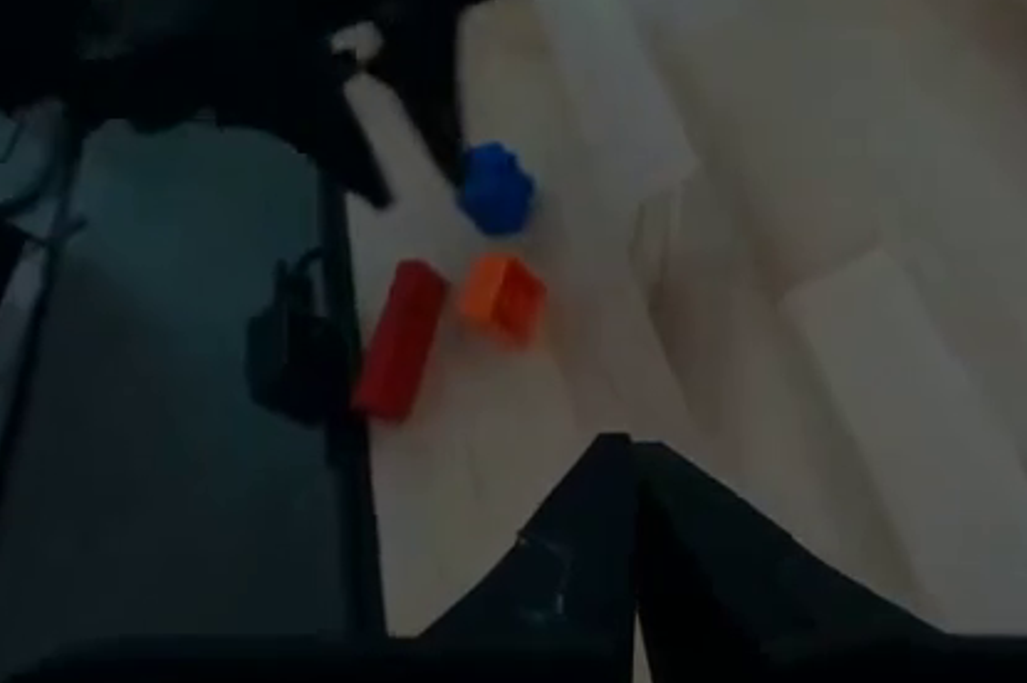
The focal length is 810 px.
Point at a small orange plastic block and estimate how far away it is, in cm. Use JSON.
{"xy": [501, 298], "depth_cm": 34.8}
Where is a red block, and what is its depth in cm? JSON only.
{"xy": [409, 322], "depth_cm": 38.3}
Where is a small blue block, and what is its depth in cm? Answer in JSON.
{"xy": [496, 189], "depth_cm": 38.2}
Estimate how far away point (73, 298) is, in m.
2.46
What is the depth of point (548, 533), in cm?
7.6
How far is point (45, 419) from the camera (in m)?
2.21
